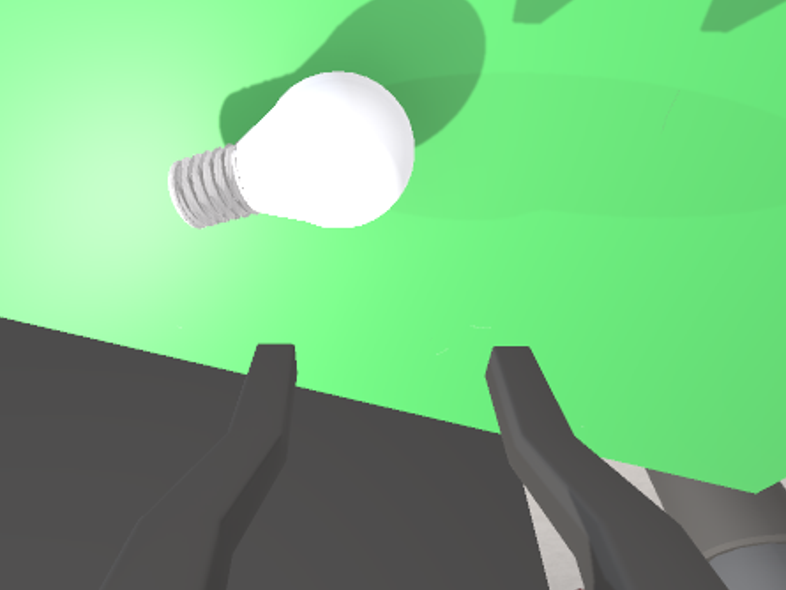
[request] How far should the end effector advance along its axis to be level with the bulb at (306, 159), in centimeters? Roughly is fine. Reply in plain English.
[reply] Along where the gripper points, the separation between its tips and the bulb at (306, 159) is 5 cm.
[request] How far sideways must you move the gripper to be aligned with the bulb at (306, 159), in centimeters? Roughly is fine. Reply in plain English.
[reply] The side-to-side move that centers the gripper on the bulb at (306, 159) is 2 cm left.
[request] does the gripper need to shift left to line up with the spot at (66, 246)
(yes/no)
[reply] Yes
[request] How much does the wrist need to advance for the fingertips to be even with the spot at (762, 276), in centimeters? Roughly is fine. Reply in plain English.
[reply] The spot at (762, 276) lies ahead of the gripper tips, along the gripper axis, by 9 cm.
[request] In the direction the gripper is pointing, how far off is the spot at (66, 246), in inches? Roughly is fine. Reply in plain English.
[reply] Along the tool axis, the spot at (66, 246) sits beyond the tool tip by 4 in.
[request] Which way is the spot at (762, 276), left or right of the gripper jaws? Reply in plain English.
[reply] The side of the gripper that the spot at (762, 276) is on is the right.
